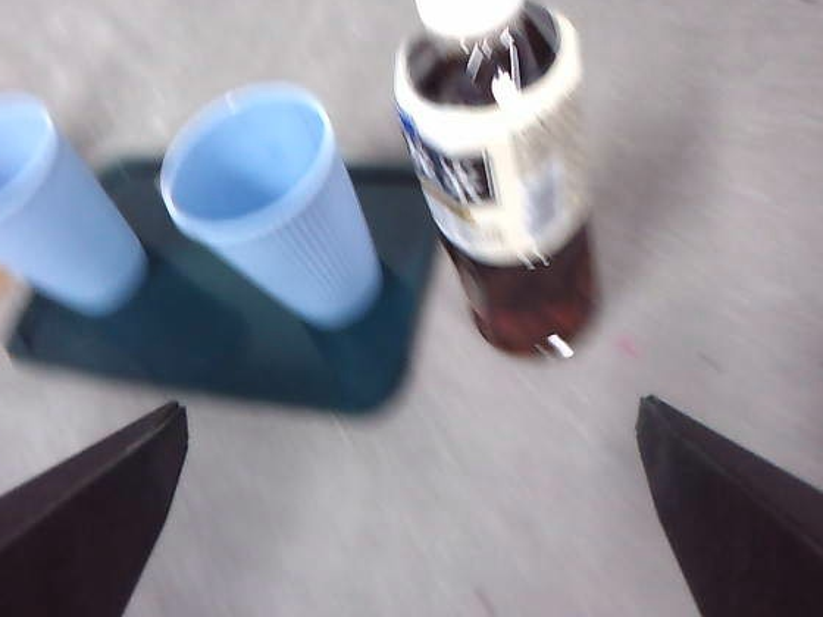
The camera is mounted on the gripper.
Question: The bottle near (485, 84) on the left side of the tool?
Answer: no

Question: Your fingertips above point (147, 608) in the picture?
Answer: yes

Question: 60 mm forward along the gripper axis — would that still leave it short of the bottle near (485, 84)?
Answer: yes

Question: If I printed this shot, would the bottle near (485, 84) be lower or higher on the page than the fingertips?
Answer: higher

